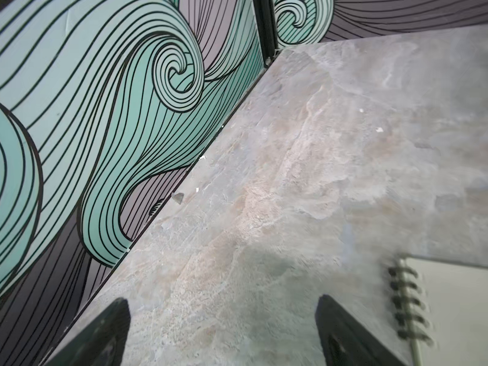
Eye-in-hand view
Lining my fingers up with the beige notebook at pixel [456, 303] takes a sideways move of 15.9 centimeters right.
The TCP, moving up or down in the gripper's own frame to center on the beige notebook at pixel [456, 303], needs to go 4.1 centimeters down.
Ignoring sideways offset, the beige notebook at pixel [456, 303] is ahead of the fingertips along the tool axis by 2.8 centimeters.
